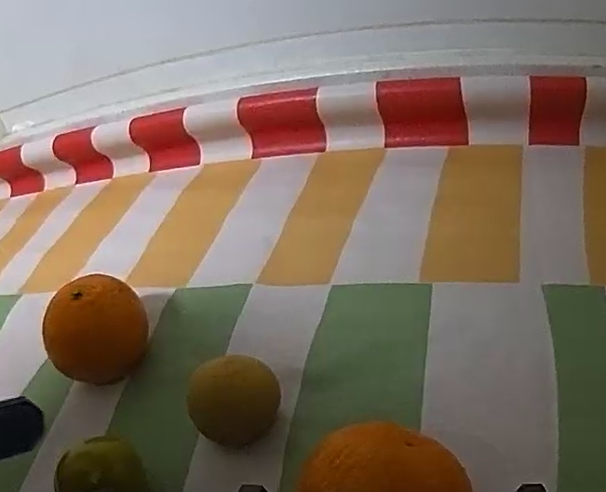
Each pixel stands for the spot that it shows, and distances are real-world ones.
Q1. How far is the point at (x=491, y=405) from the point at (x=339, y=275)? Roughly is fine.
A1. 3 inches

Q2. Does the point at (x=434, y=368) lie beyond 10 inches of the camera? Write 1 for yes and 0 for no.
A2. 0

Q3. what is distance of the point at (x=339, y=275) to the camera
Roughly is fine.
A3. 9 inches

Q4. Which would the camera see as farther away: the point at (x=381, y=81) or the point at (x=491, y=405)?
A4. The point at (x=381, y=81)

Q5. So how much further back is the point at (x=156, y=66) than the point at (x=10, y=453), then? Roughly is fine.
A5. 7 inches

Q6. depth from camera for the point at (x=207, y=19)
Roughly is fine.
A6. 12 inches

